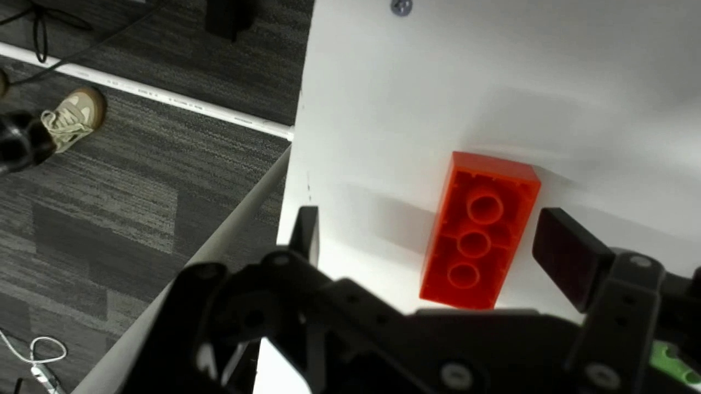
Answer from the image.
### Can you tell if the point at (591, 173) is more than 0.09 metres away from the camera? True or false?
True.

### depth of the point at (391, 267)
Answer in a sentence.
It's about 0.214 metres away.

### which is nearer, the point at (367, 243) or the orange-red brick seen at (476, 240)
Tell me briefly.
Looks like the orange-red brick seen at (476, 240).

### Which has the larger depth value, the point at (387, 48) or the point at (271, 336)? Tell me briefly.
Probably the point at (387, 48).

